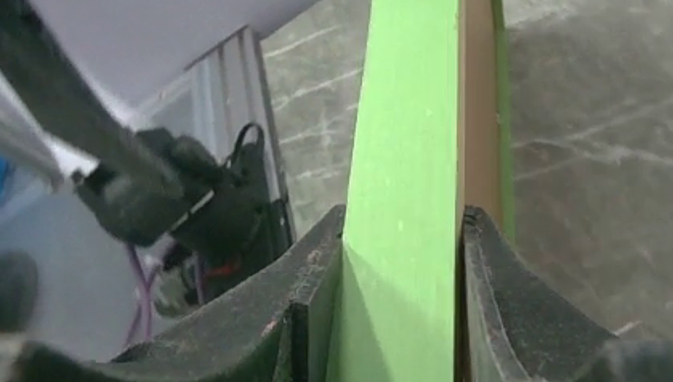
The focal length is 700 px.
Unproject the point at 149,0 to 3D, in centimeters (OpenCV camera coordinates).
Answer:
(-20.3, -21.0, 78.4)

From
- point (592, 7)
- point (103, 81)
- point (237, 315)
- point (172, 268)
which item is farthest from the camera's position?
point (103, 81)

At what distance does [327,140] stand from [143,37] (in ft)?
0.97

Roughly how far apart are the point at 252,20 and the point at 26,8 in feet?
1.89

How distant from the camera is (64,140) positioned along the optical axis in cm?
29.6

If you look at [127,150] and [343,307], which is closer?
[343,307]

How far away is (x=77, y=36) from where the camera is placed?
2.626 ft

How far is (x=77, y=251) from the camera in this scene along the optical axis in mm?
796

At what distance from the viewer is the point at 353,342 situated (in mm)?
109

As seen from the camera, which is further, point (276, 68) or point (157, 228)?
point (276, 68)

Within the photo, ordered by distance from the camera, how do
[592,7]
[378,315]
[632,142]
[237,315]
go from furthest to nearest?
1. [592,7]
2. [632,142]
3. [378,315]
4. [237,315]

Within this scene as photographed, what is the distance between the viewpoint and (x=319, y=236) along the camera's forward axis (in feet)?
0.40

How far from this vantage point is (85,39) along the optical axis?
80.4 centimetres

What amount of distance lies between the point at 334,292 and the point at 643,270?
14.10 inches

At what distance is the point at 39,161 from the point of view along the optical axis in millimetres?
864

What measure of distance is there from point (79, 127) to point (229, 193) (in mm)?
319

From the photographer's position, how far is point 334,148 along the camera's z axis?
0.64 m

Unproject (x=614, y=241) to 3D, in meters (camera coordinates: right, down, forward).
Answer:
(0.180, 0.033, 0.434)

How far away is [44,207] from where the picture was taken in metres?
0.89

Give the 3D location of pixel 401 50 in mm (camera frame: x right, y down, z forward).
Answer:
(14, -29, 144)

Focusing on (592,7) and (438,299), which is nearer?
(438,299)

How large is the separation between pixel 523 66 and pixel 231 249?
0.951ft

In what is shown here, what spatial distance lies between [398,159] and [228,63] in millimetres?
717
